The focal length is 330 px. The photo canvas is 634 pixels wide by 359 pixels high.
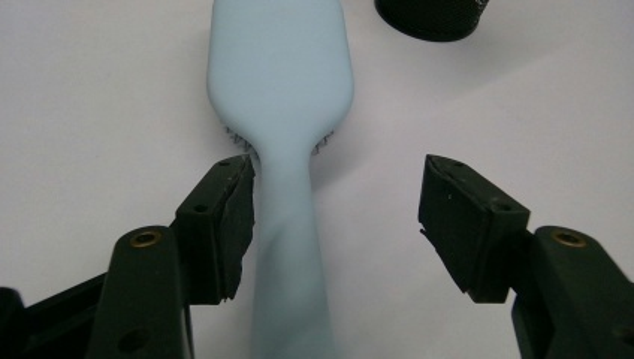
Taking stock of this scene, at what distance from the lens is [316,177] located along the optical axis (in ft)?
0.56

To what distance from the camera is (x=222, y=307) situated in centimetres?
13.4

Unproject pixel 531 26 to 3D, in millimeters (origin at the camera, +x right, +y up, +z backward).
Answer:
(175, 126, -263)

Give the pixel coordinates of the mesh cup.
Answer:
(431, 17)

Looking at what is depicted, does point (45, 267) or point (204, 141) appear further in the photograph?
point (204, 141)

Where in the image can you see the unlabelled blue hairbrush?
(280, 90)

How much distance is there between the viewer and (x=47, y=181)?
155 mm

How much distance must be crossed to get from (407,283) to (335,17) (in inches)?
5.55

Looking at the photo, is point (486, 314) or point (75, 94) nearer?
point (486, 314)

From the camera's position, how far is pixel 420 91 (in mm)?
211

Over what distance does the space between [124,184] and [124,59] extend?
0.09 meters

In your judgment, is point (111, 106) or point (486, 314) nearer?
point (486, 314)

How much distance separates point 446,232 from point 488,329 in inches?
3.14

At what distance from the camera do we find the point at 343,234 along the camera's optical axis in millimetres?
156

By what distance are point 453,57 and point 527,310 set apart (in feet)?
0.68

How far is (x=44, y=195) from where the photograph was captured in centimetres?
15.1

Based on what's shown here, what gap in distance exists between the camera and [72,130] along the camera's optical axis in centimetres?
17.1

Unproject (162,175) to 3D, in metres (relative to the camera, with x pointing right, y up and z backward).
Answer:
(-0.078, 0.002, -0.162)

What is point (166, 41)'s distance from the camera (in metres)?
0.21
